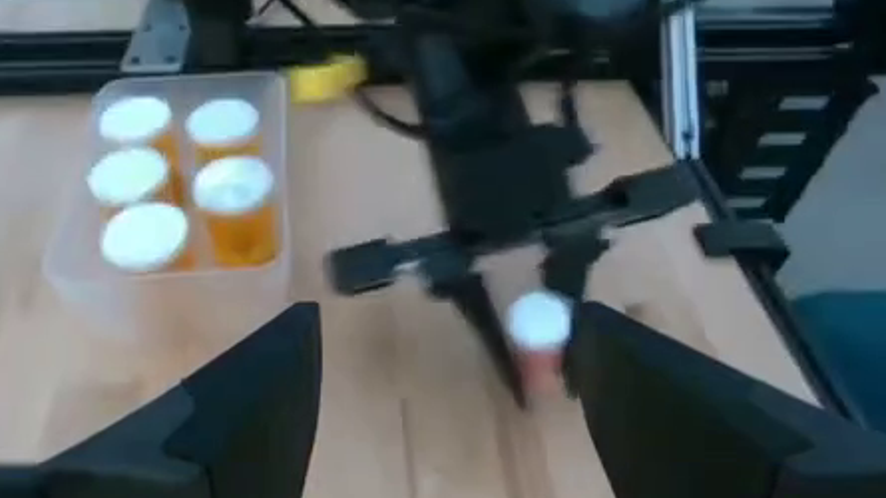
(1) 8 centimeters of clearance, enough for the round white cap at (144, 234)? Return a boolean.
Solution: True
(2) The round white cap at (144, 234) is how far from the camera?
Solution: 33.7 centimeters from the camera.
